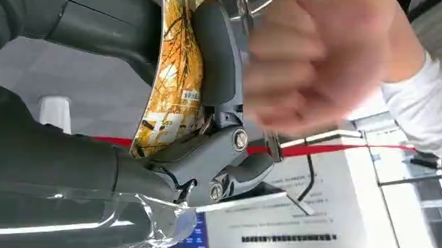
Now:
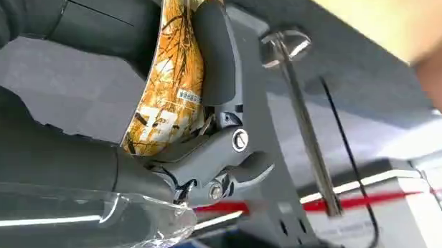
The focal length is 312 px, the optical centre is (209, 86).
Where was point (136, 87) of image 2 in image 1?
hidden
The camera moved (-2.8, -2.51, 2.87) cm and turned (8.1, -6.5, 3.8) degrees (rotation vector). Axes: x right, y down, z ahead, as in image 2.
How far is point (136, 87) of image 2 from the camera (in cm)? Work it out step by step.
Same point in image 1: hidden, so can't triangulate
Depth by eye ~ 187.6 cm
